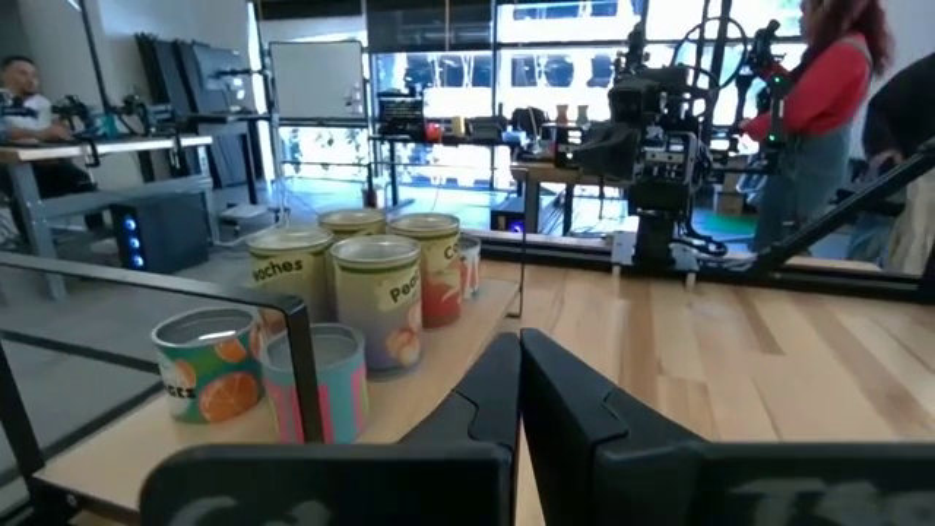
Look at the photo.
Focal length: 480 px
(1) Fingertips to the can at 206,341, what's the distance (centimeters)? Roughly is fine. Return JSON.
Solution: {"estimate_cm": 26}
